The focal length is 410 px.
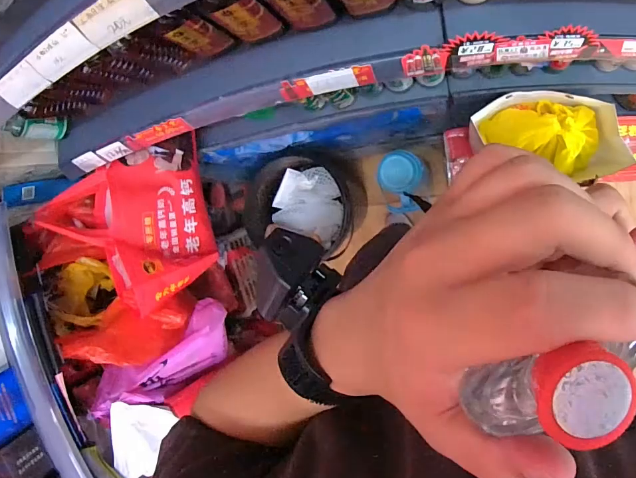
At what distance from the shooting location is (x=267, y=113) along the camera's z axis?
3.132 ft

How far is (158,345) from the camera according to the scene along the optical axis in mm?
793

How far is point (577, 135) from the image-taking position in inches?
27.01

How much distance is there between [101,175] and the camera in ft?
2.695

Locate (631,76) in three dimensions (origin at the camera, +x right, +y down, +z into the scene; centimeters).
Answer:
(70.3, -41.2, 70.5)

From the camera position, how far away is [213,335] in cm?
86.2

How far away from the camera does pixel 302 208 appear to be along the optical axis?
134.8 centimetres

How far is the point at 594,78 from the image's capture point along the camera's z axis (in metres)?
0.733

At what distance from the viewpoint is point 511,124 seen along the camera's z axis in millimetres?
762

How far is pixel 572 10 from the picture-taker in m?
0.421
